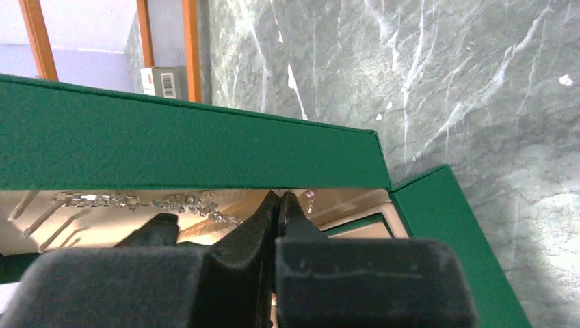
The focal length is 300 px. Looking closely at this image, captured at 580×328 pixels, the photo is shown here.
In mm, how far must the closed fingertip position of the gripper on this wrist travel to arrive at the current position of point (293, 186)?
43

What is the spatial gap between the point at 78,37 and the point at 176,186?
70.4cm

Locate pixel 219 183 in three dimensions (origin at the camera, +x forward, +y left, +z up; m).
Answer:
(0.094, 0.024, -0.007)

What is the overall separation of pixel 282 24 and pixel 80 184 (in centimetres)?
21.7

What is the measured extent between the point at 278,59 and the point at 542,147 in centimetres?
20.0

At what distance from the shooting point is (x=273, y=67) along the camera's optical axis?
0.270 metres

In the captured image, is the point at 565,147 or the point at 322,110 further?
the point at 322,110

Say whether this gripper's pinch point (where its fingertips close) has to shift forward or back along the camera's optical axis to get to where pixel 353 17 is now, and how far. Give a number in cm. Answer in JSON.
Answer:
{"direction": "forward", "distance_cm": 4.6}

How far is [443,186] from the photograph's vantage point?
0.154 metres

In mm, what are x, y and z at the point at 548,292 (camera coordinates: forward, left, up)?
(144, -124, -64)

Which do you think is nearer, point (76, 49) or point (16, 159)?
point (16, 159)

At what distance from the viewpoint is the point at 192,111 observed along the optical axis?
0.317 ft

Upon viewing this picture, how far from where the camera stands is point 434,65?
0.163 meters

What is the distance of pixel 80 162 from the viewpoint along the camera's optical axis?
0.250 feet

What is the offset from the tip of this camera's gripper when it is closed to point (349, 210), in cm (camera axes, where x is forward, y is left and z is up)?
(-0.2, -3.3, -0.5)

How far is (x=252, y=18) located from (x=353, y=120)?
14.9cm

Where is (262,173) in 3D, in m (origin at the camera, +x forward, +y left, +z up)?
(0.103, 0.011, -0.004)

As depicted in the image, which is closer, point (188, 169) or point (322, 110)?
point (188, 169)

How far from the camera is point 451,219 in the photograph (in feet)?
0.486

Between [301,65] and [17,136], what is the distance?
0.654 feet

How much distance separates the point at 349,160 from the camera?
0.416ft

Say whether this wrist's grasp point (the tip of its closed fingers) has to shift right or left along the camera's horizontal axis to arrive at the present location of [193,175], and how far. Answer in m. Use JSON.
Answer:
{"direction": "left", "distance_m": 0.025}

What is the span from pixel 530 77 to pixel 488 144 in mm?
35

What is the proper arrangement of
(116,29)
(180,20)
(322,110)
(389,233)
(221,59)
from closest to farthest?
(389,233) → (322,110) → (221,59) → (180,20) → (116,29)

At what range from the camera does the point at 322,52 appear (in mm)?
222

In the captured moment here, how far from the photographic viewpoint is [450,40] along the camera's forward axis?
0.508ft

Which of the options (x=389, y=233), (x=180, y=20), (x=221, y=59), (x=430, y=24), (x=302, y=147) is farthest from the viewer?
(x=180, y=20)
